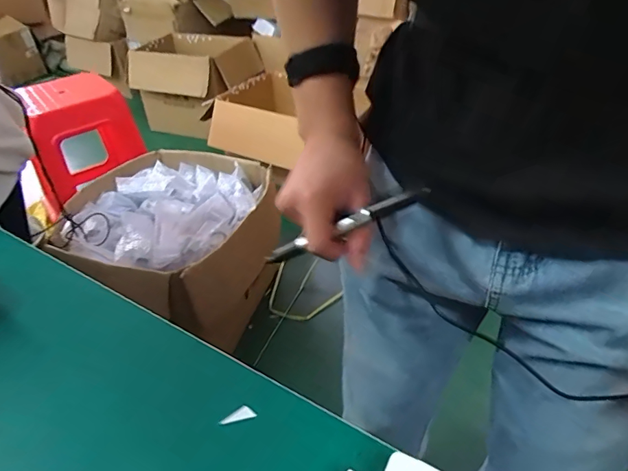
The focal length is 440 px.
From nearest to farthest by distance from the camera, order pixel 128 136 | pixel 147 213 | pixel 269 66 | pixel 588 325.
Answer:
pixel 588 325, pixel 147 213, pixel 128 136, pixel 269 66

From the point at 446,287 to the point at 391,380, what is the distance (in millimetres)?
162

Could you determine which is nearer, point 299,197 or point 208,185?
point 299,197

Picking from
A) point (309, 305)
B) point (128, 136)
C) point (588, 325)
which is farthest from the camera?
point (128, 136)

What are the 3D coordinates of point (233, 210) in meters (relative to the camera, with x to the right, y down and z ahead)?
(-0.197, -0.061, 1.072)

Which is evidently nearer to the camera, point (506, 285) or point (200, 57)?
point (506, 285)

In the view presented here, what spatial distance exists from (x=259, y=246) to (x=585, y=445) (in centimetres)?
80.1

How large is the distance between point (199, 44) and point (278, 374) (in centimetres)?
183.3

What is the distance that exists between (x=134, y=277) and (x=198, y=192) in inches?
11.62

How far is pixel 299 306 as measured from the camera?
1352mm

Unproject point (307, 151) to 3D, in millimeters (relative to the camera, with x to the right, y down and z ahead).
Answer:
(-6, -77, 408)

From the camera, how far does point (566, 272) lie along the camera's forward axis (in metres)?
0.37

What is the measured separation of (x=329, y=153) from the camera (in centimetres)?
38.9

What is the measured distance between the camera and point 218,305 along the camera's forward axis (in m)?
1.01

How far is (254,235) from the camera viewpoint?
107.2 cm

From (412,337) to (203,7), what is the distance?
2276mm

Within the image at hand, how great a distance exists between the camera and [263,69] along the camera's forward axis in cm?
210.5

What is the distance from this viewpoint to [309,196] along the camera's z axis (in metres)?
0.38

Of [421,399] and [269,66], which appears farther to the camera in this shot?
[269,66]

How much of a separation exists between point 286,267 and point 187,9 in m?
1.70

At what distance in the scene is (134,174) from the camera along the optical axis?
4.130ft

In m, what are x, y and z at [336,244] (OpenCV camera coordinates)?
(0.019, 0.008, 0.389)

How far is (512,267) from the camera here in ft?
1.26
